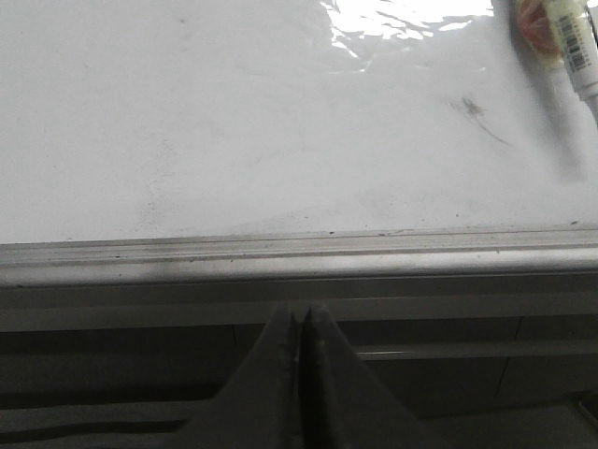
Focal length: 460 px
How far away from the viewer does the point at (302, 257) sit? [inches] about 8.3 inches
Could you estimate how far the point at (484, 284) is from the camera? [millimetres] about 202 millimetres
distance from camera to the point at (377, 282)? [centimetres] about 20.5 centimetres
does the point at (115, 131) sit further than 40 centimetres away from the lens nope
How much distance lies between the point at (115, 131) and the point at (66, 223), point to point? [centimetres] about 4.8 centimetres
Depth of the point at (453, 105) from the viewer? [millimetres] about 215 millimetres
